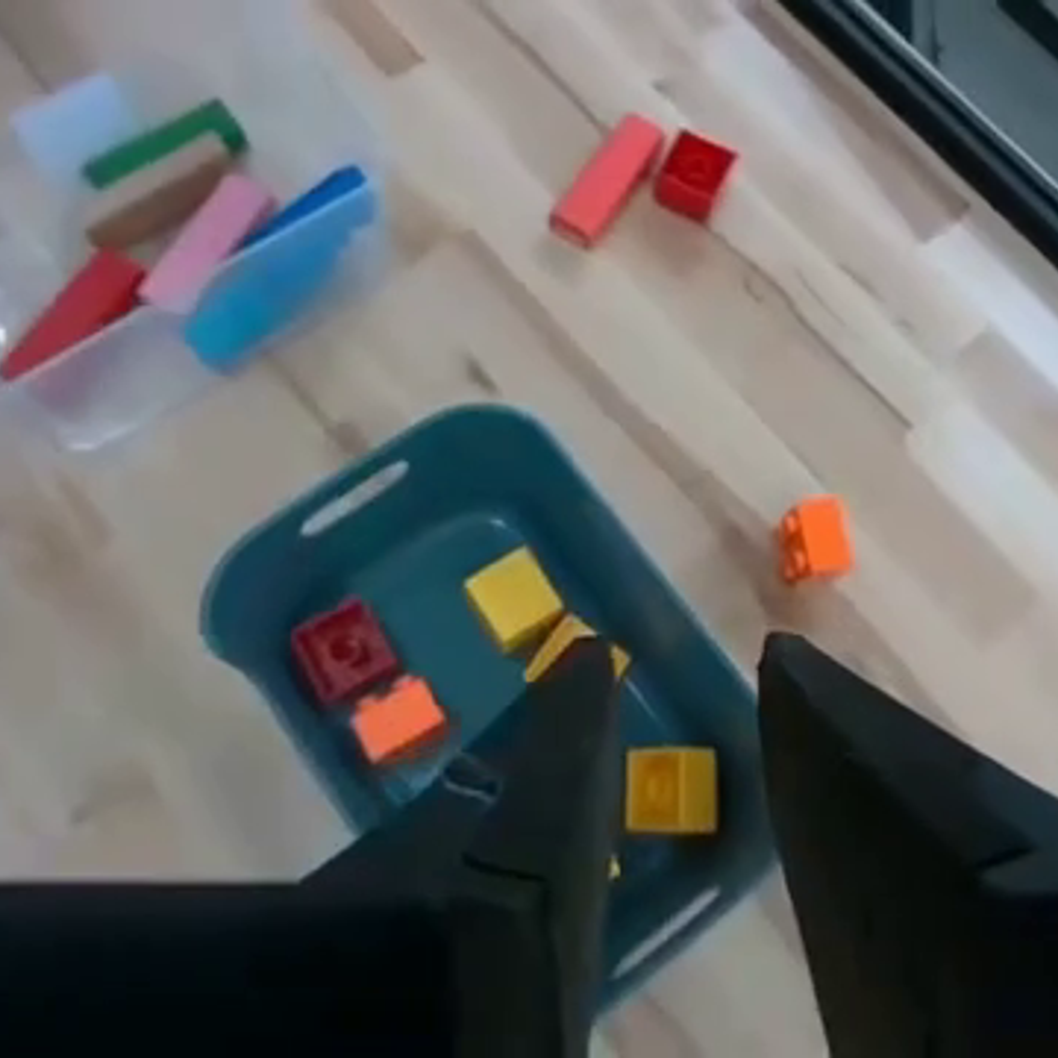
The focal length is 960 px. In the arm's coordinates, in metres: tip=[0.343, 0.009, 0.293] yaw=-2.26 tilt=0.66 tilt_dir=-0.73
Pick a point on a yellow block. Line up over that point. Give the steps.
Yellow block: pixel (668, 774)
Spot straight below the gripper: (611, 784)
Error right in the picture ~ 0.022 m
Error up in the picture ~ 0.003 m
Picture right, in the arm's axes = (cos(yaw), sin(yaw)) = (cos(-2.26), sin(-2.26)) = (-0.636, -0.772)
Picture up, in the arm's axes = (-sin(yaw), cos(yaw)) = (0.772, -0.636)
Move = error right * picture right + error up * picture up = 0.022 * (-0.636, -0.772) + 0.003 * (0.772, -0.636) = (-0.012, -0.019) m
Goal = tip + move = (0.343, 0.009) + (-0.012, -0.019) = (0.331, -0.010) m
Distance to move = sqrt((-0.012)**2 + (-0.019)**2) = 0.022 m
Already lined up (within 0.02 m)? 0.022 >= 0.02, so no
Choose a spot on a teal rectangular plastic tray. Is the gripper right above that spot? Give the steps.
Teal rectangular plastic tray: pixel (465, 489)
Spot straight below the gripper: (611, 784)
Error right in the picture ~ -0.064 m
Error up in the picture ~ 0.121 m
Picture right, in the arm's axes = (cos(yaw), sin(yaw)) = (cos(-2.26), sin(-2.26)) = (-0.636, -0.772)
Picture up, in the arm's axes = (-sin(yaw), cos(yaw)) = (0.772, -0.636)
Move = error right * picture right + error up * picture up = -0.064 * (-0.636, -0.772) + 0.121 * (0.772, -0.636) = (0.134, -0.028) m
Goal = tip + move = (0.343, 0.009) + (0.134, -0.028) = (0.477, -0.019) m
Distance to move = sqrt(0.134**2 + (-0.028)**2) = 0.137 m
Lined up (within 0.02 m)? 0.137 >= 0.02, so no
